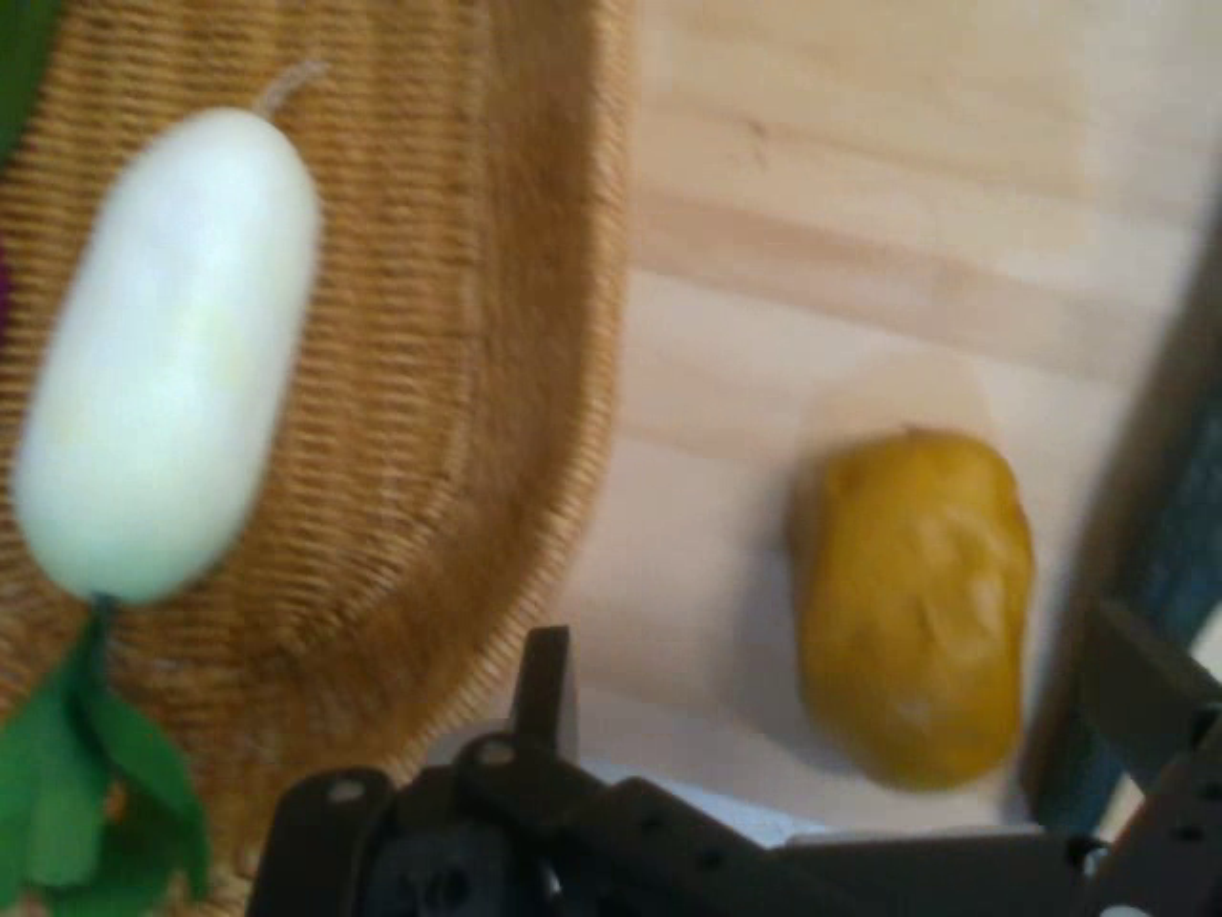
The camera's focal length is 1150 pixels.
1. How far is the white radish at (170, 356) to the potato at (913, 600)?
18.4 cm
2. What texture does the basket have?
woven, ribbed
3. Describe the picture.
A white radish with green leaves lies in a brown woven basket, next to a yellowish potato on a light wooden surface, with dark gripper parts along the bottom.
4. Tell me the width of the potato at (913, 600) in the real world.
5.5 cm
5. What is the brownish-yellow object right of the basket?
a potato
